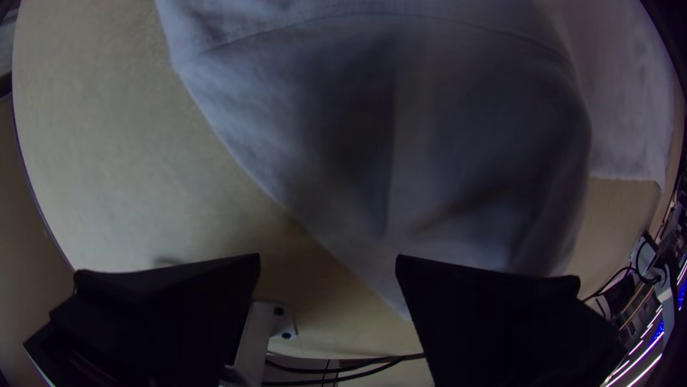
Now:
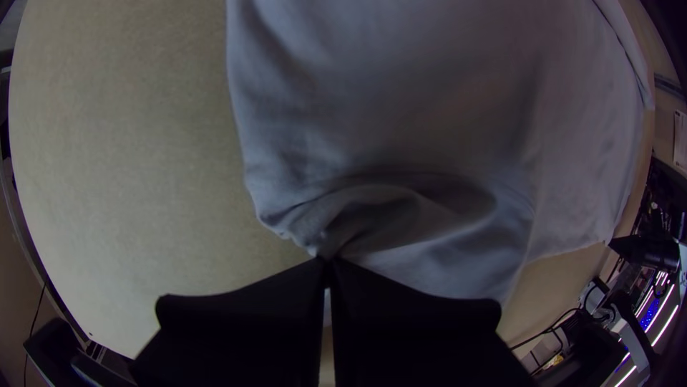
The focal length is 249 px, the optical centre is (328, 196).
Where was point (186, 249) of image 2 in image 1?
[137, 170]
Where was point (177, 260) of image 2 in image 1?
[133, 187]
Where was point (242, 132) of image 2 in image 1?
[164, 24]
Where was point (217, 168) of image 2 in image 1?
[148, 69]
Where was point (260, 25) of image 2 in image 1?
out of view
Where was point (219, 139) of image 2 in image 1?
[147, 40]
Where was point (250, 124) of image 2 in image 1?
[169, 14]
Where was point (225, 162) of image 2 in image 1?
[154, 59]
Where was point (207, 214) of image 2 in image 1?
[146, 122]
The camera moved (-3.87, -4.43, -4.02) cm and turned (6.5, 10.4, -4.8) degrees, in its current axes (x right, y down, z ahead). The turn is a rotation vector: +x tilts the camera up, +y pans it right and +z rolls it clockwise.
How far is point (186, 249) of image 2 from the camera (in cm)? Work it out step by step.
In image 1: (137, 170)
Lens distortion: too large to triangulate
Estimated depth ≈ 12.8 cm
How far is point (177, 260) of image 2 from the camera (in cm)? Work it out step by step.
In image 1: (133, 187)
Lens distortion: too large to triangulate
Estimated depth ≈ 13.1 cm
